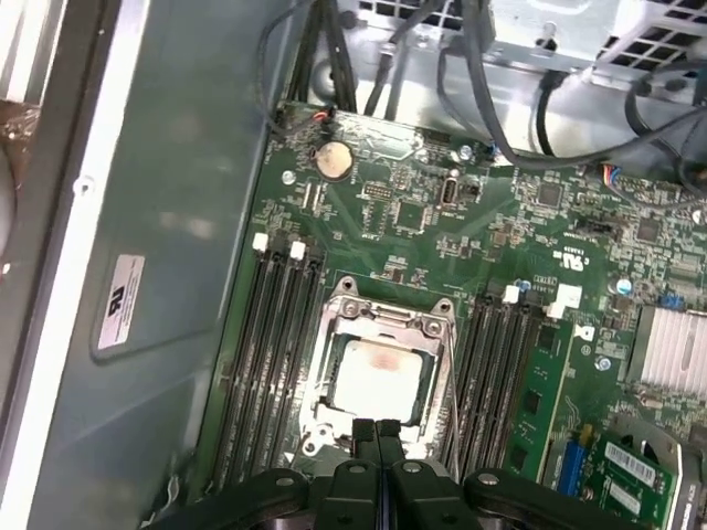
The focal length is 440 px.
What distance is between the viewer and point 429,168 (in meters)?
0.247

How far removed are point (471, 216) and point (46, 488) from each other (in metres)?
0.217

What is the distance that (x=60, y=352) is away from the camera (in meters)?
0.100

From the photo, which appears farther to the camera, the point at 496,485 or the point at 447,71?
the point at 447,71

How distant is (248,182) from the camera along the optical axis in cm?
23.9

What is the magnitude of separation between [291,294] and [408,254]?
0.226 ft

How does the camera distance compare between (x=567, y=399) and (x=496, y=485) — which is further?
(x=567, y=399)

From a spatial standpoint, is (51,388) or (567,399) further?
(567,399)

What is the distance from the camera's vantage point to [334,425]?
0.241 m

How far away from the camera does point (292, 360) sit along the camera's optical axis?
0.798 ft

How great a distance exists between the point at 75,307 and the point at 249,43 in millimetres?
147

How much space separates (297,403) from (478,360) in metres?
0.103

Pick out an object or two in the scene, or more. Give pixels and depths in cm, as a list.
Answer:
- cpu cover (389, 320): 24.0 cm
- motherboard (410, 211): 24.7 cm

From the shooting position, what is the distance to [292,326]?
246mm

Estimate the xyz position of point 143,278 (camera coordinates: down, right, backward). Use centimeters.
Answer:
(0.3, -7.1, -15.0)

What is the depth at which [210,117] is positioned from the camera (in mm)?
174

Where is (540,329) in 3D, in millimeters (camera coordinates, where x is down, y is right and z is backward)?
(32, 101, -231)

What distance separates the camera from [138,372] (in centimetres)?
16.2
